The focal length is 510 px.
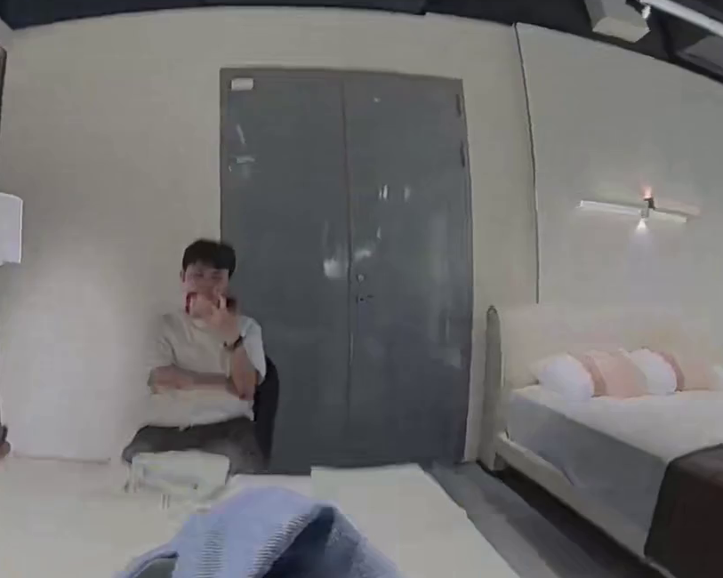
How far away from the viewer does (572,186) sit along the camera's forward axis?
3.103 m

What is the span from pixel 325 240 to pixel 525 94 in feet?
5.381

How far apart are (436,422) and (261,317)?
119.9 cm

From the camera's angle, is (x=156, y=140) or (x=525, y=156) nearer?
(x=156, y=140)

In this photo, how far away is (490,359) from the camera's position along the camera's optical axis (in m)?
2.903

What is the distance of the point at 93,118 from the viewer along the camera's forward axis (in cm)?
256.7

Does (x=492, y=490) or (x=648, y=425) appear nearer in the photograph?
(x=648, y=425)

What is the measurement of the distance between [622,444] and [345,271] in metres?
1.682

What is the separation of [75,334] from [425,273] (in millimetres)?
2027

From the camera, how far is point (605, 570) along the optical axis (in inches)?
64.50

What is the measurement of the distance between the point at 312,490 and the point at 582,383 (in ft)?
6.025

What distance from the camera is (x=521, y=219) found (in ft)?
9.981

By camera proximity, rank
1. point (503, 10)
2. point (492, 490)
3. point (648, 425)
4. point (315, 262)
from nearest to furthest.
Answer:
point (648, 425) → point (492, 490) → point (315, 262) → point (503, 10)

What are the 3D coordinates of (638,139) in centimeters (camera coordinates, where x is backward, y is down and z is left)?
(-323.3, -106.3, -200.1)

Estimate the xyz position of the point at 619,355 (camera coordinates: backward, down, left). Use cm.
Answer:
(-263.8, 32.2, -146.0)

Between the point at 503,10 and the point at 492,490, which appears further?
the point at 503,10

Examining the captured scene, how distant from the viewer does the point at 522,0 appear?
3160mm

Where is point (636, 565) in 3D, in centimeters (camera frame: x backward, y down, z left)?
(-164.6, 100.4, -115.3)

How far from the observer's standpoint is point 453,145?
2.976 meters

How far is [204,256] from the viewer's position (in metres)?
1.769

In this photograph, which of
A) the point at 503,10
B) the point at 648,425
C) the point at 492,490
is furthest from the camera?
the point at 503,10

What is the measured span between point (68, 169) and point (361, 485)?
8.115ft

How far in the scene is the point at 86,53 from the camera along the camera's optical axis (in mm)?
2572
